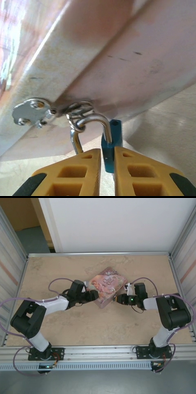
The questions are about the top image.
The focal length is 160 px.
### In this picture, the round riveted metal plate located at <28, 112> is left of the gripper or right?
Left for the round riveted metal plate located at <28, 112>.

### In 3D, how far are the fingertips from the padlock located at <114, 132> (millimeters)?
That's about 14 mm.

